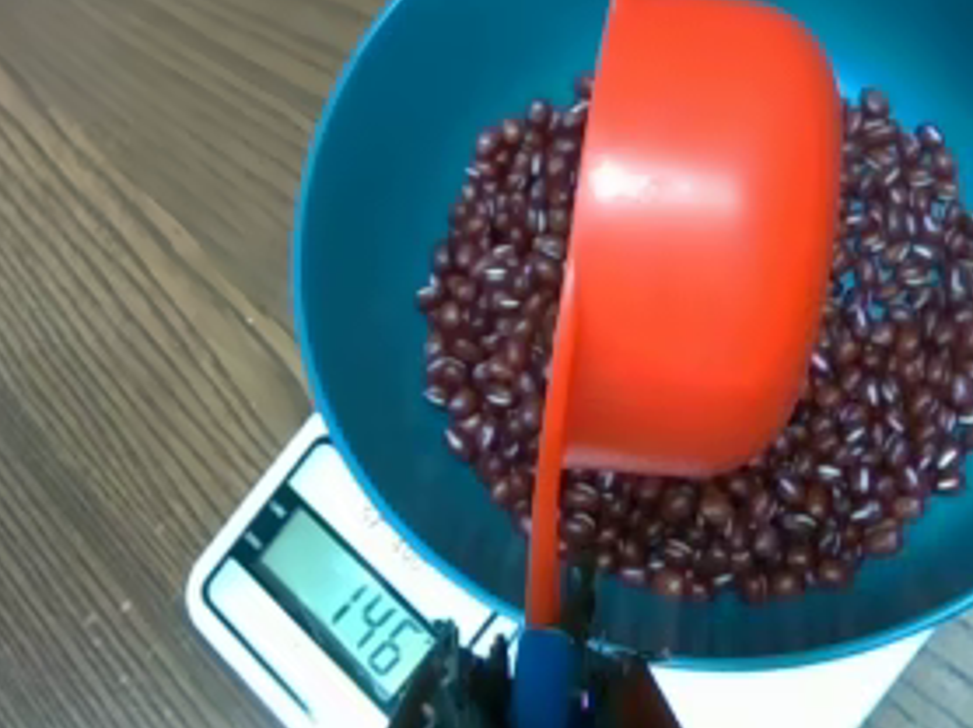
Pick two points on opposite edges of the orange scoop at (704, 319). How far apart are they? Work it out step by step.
True span ≈ 2.9 cm
Edges: (566, 297), (815, 337)
Span in the image = √((815 − 566)² + (337 − 297)²) = 252 px
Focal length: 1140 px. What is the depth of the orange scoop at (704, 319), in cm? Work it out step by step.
Depth = focal length × true span ÷ span in the image = 1140 × 2.9 ÷ 252 = 13.1 cm
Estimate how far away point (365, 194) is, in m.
0.25
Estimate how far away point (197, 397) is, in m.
0.34
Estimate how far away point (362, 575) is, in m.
0.29
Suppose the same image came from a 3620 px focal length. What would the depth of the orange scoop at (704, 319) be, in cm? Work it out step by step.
Depth = focal length × true span ÷ span in the image = 3620 × 2.9 ÷ 252 = 41.7 cm
